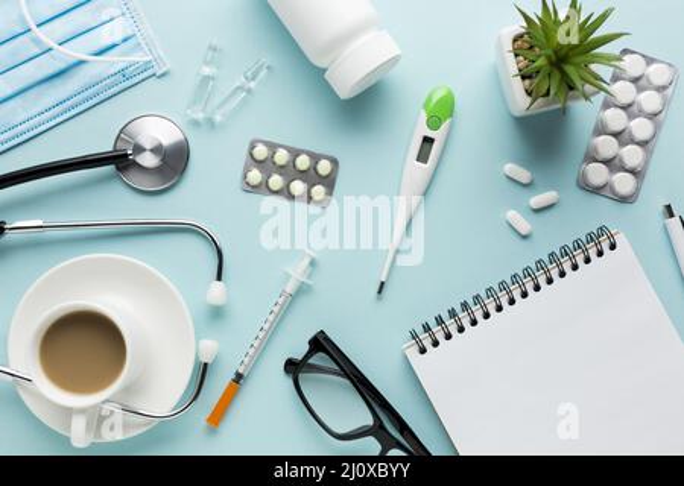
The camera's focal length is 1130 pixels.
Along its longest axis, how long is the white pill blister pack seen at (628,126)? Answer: That's around 0.091m.
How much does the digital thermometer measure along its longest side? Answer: 0.135m, roughly.
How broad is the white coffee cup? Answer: It's about 0.062m across.
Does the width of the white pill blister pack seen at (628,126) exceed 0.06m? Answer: No.
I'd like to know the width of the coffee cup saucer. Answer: Somewhere near 0.113m.
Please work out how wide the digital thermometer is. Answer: I'd put it at 0.019m.
